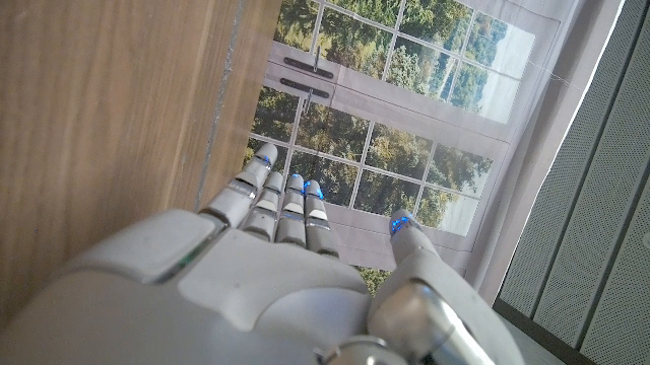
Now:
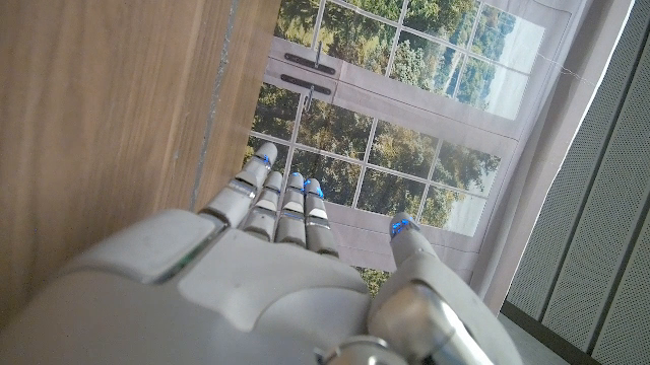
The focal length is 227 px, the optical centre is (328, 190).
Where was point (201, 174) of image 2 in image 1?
[205, 177]
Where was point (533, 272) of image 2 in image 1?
[525, 270]
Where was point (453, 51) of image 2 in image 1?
[447, 56]
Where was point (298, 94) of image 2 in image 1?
[296, 97]
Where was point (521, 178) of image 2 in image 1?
[512, 180]
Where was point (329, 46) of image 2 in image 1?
[327, 50]
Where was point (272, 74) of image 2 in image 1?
[272, 78]
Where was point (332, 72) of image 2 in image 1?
[330, 76]
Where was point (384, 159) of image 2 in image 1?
[380, 161]
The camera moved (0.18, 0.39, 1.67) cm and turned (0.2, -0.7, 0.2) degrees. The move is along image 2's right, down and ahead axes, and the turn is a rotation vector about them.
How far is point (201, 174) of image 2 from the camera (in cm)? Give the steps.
Match in image 1: (205, 177)
Lens distortion: small
Without the rotation = (205, 177) rotated by (-0.2, 0.7, -0.2) degrees = (209, 178)
Parallax in x = 209 - 201 = 8 px, too small to triangulate
Estimated depth ≈ 31.8 cm
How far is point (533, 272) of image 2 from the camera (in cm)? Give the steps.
Match in image 1: (525, 270)
Lens distortion: small
Without the rotation = (525, 270) rotated by (-0.2, 0.7, -0.2) degrees = (530, 271)
Parallax in x = 530 - 533 = -3 px, too small to triangulate
Estimated depth ≈ 122.4 cm
